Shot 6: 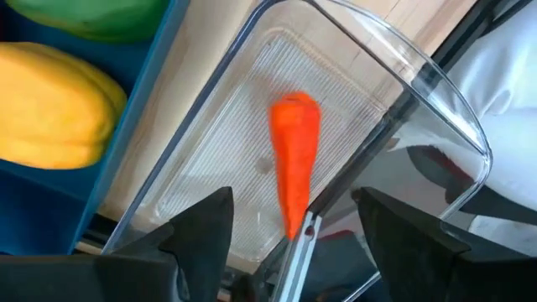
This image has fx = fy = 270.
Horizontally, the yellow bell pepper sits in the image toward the left.
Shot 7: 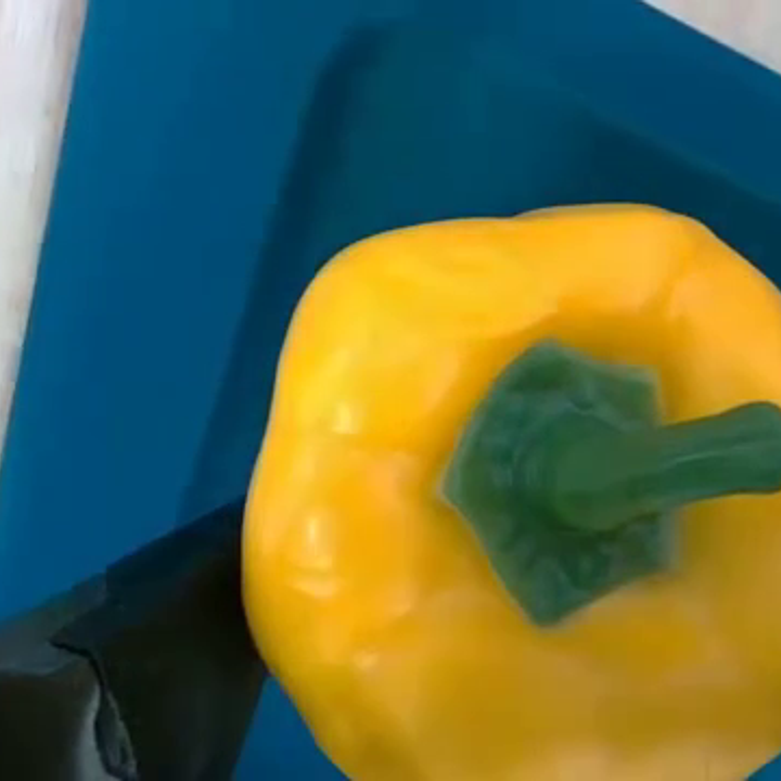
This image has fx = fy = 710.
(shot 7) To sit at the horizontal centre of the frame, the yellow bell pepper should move left.
